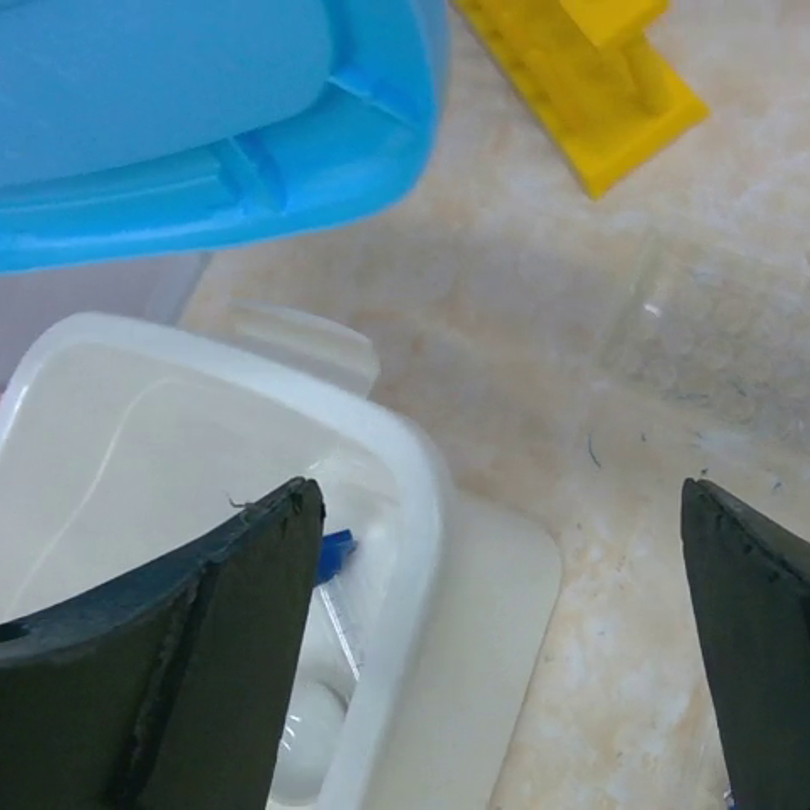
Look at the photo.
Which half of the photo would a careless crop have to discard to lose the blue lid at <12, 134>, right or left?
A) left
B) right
A) left
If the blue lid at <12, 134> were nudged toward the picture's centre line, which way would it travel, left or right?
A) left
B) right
B) right
